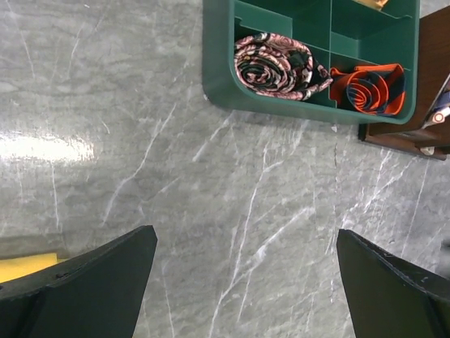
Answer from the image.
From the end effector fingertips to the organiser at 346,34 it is 36.4 cm.
